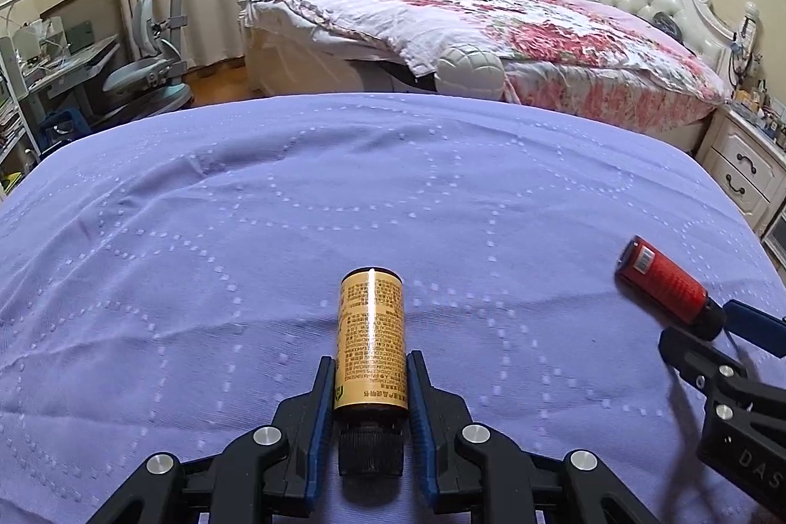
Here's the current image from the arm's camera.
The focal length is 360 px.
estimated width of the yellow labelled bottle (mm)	21
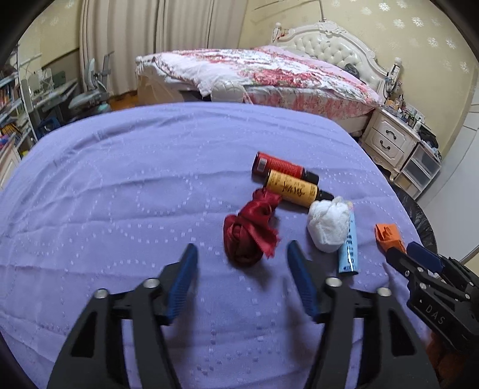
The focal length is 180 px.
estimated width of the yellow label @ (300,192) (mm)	22
